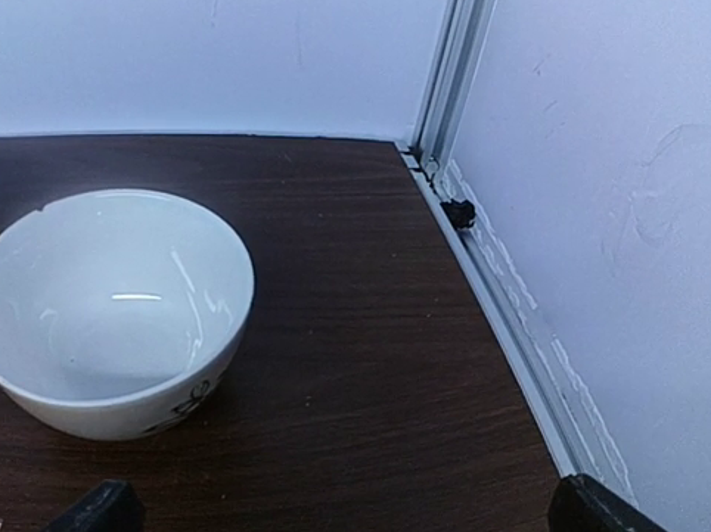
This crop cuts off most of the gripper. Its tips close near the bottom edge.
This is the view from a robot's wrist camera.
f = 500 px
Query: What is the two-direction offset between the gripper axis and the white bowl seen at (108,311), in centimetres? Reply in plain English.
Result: The in-plane displacement from the gripper axis to the white bowl seen at (108,311) amounts to 10.9 centimetres to the left and 2.7 centimetres down.
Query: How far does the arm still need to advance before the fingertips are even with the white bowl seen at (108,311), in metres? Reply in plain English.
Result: Moving straight along its axis, the tool tip reaches the level of the white bowl seen at (108,311) after 0.122 metres.
